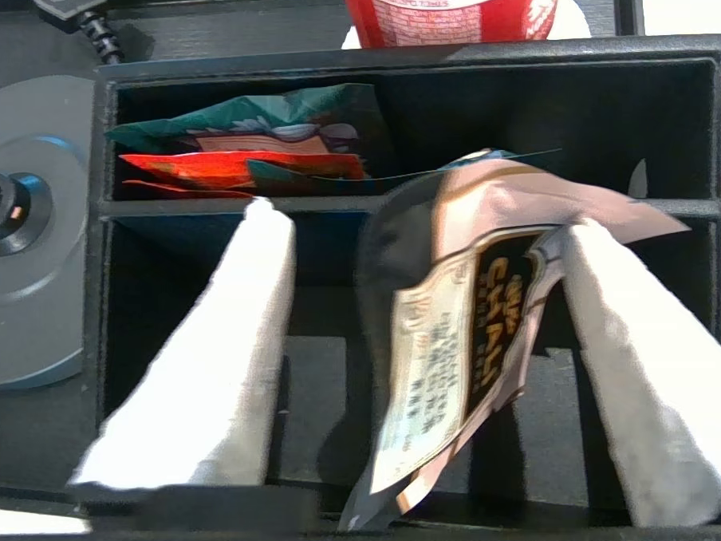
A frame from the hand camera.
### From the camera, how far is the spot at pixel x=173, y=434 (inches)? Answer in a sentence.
The estimated depth of the spot at pixel x=173, y=434 from the camera is 2.9 in.

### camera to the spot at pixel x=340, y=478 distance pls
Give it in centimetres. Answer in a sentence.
From where the picture was taken, the spot at pixel x=340, y=478 is about 19.6 cm away.

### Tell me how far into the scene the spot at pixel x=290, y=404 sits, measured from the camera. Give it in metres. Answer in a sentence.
The camera is separated from the spot at pixel x=290, y=404 by 0.207 m.

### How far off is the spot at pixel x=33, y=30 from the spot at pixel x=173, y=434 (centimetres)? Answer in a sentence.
The real-world distance between the spot at pixel x=173, y=434 and the spot at pixel x=33, y=30 is approximately 29.8 cm.

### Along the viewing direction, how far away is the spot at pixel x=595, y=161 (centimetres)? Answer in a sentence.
Measured from the camera, the spot at pixel x=595, y=161 is 16.8 cm away.

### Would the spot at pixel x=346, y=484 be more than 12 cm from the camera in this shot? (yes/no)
Yes

